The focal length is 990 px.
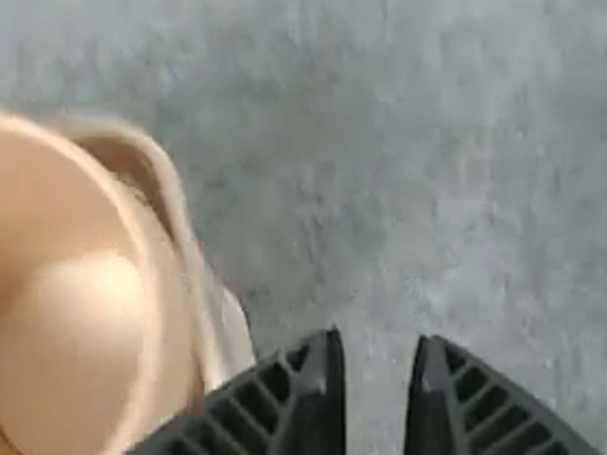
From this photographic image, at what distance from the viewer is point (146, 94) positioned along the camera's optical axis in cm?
36.7

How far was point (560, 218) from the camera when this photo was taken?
345mm

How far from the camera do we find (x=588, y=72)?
1.173ft

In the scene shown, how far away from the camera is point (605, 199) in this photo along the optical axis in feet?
1.14

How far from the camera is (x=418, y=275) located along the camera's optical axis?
343 millimetres

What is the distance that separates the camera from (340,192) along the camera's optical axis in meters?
0.35

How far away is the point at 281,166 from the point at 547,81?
0.10 metres

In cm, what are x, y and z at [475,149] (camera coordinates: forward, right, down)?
(35.3, 6.2, -2.8)

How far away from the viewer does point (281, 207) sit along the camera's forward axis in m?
0.35

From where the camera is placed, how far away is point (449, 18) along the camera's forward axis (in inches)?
14.42

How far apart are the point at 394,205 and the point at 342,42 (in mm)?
66

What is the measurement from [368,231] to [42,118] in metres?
0.13

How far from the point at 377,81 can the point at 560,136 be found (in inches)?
2.75

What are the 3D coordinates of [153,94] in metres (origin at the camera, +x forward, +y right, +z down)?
(0.366, -0.055, -0.049)

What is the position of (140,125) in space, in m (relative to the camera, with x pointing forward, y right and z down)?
(0.364, -0.059, -0.037)

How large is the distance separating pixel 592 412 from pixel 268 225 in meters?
0.13

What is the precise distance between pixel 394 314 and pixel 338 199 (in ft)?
0.15

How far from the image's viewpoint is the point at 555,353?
13.15 inches
